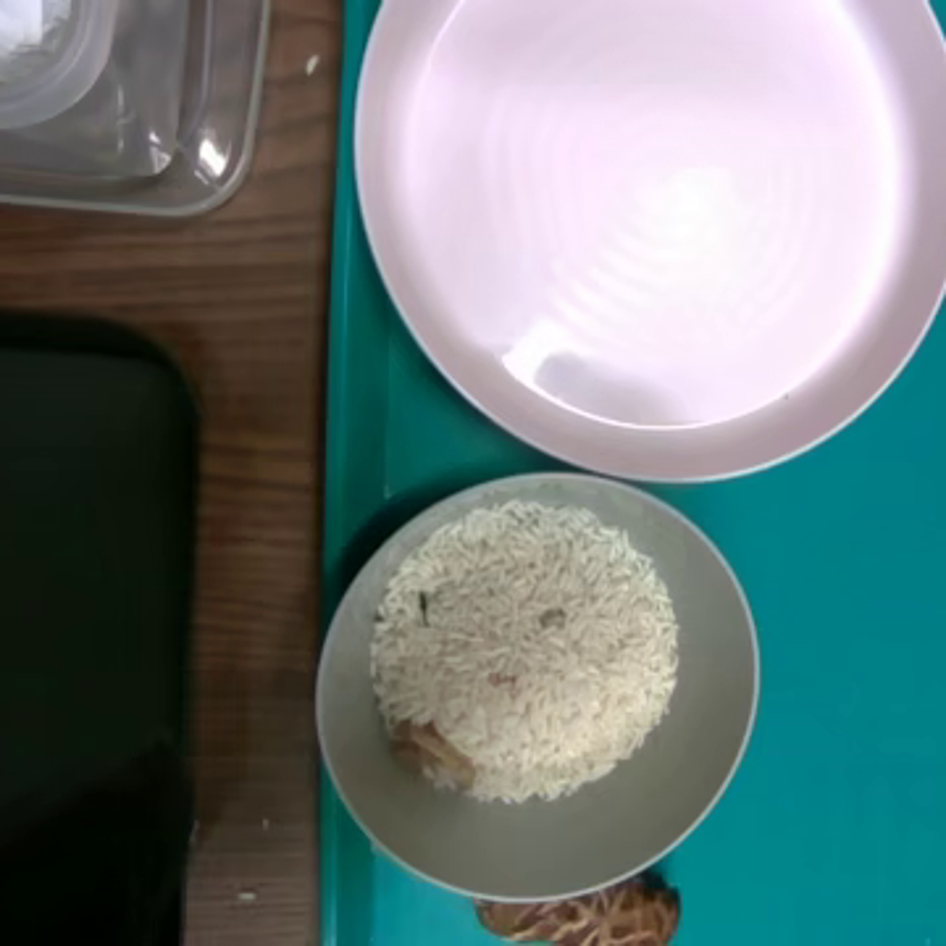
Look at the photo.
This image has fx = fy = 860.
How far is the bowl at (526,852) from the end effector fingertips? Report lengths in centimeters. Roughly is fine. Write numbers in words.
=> Eighteen centimetres
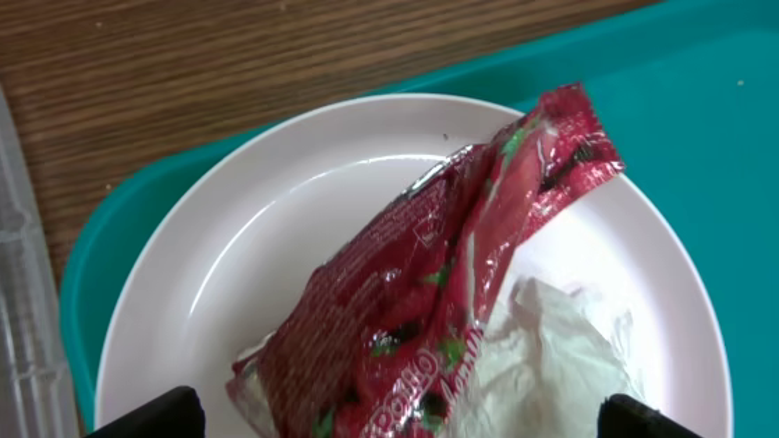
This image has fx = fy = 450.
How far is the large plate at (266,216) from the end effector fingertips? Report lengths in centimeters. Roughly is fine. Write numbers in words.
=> Eight centimetres
